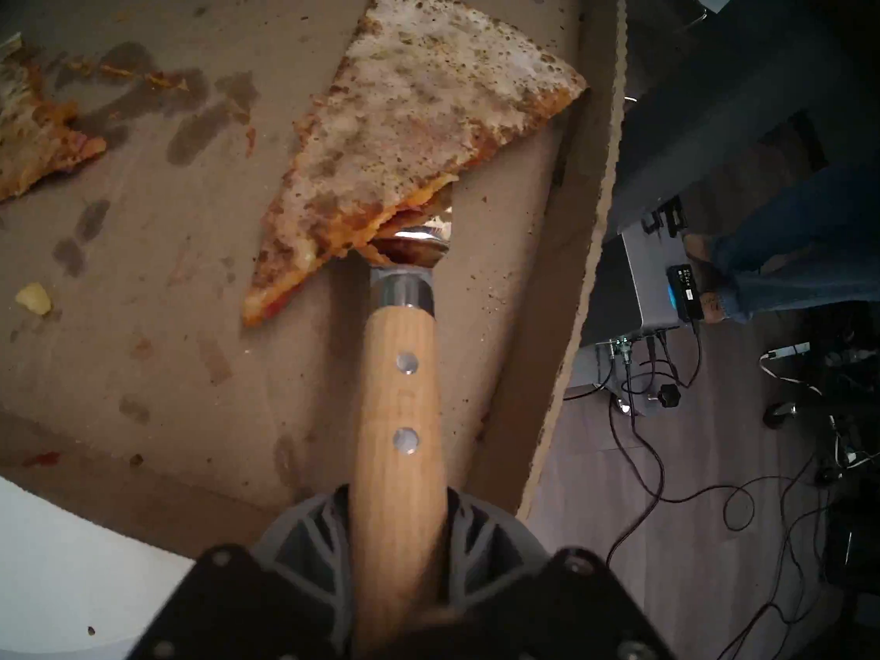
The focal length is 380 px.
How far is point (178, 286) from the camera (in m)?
0.164
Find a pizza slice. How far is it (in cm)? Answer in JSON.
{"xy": [437, 84], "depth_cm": 15.9}
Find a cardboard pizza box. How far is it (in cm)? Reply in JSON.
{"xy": [173, 425], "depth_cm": 15.9}
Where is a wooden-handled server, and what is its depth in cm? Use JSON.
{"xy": [398, 476], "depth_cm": 10.4}
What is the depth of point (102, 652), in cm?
14.7
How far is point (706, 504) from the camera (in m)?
1.007
